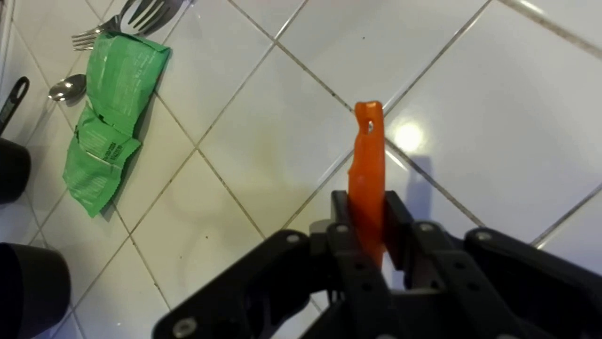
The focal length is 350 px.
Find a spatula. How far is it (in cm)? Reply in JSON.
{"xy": [368, 160], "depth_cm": 15.4}
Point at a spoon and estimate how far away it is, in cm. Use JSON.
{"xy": [68, 88], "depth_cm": 38.3}
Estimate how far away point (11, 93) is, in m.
0.394
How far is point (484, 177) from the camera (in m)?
0.197
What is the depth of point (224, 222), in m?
0.282
